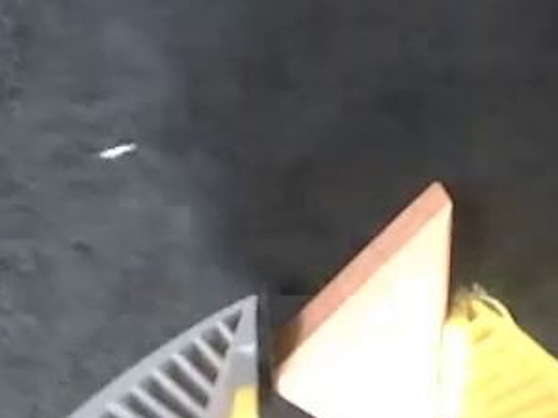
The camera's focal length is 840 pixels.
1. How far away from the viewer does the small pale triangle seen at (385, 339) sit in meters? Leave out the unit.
0.114
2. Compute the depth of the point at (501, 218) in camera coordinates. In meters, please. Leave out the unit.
0.111
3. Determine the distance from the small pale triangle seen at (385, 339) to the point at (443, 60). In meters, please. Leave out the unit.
0.038
